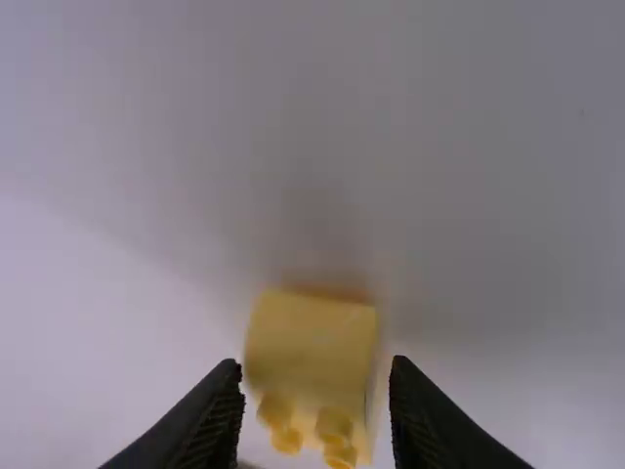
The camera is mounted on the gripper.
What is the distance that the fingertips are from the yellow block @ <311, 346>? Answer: Approx. 0.008m.
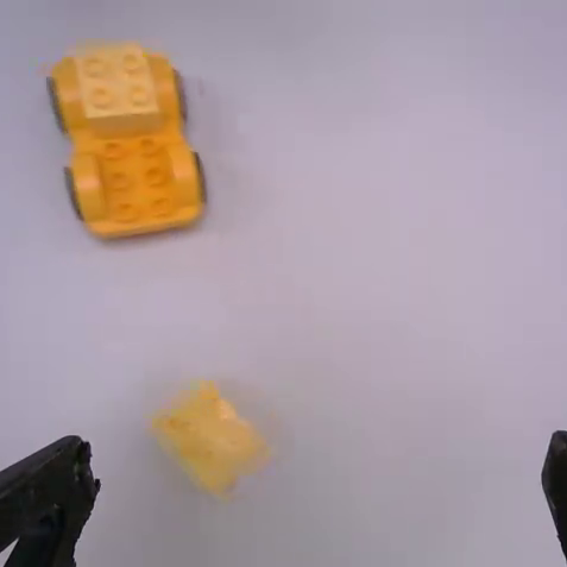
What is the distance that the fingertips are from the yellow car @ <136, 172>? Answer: Approx. 0.179m.
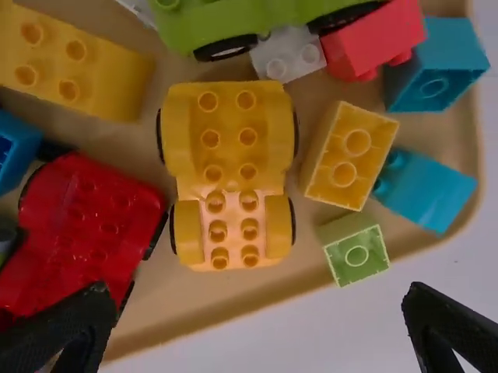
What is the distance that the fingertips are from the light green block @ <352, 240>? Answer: Approx. 0.088m.
